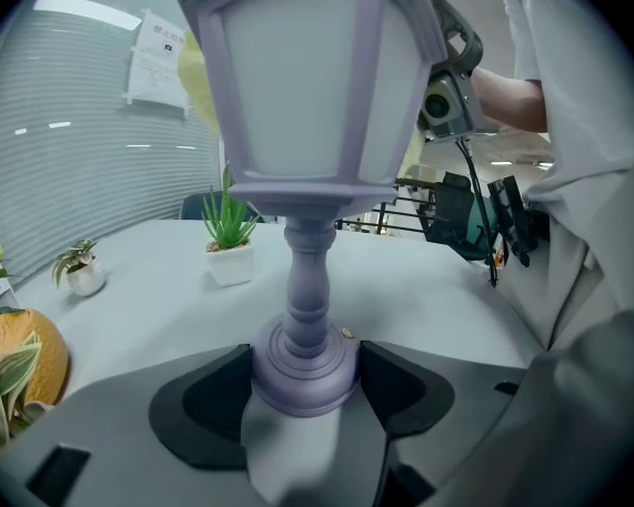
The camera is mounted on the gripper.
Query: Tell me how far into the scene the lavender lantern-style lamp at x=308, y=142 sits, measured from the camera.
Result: approx. 34 millimeters
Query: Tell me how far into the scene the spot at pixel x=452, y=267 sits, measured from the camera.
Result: approx. 255 millimeters
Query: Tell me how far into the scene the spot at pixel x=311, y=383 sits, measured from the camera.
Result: approx. 75 millimeters
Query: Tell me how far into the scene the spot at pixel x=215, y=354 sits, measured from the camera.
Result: approx. 65 millimeters
